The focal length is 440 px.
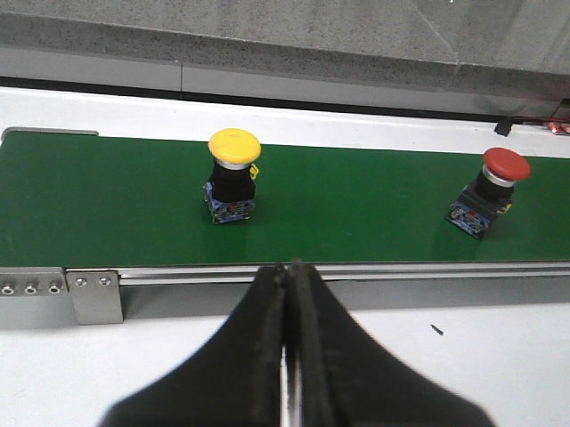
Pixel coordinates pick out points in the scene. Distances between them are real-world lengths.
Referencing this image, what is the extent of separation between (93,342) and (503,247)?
1.149 ft

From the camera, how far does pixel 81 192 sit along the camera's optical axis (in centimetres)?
35.1

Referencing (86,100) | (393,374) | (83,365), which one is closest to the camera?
(393,374)

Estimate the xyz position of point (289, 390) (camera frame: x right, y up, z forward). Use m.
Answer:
(0.001, -0.046, 0.103)

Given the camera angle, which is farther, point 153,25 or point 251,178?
point 153,25

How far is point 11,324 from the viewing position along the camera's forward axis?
33.3 cm

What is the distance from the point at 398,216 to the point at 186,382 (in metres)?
0.350

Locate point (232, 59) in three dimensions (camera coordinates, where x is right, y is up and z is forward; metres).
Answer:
(-0.067, 0.169, 0.548)

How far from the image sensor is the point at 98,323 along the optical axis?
344mm

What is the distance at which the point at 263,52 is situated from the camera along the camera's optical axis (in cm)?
54.7

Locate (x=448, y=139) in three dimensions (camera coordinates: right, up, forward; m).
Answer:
(0.237, 0.080, 0.640)

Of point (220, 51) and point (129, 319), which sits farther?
point (220, 51)

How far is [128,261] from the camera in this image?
1.022 feet

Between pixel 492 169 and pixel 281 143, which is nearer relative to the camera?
pixel 492 169

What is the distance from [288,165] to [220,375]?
1.181ft

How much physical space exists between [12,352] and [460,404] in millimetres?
352

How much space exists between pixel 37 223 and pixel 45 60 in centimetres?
29.8

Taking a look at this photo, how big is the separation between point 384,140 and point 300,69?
0.151 meters

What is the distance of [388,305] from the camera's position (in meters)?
0.409

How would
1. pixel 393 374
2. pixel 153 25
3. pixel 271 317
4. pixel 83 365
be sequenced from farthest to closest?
pixel 153 25
pixel 83 365
pixel 271 317
pixel 393 374

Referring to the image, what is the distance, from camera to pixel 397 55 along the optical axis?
58.0cm

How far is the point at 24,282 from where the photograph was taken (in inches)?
11.51

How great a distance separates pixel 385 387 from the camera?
2.52 inches
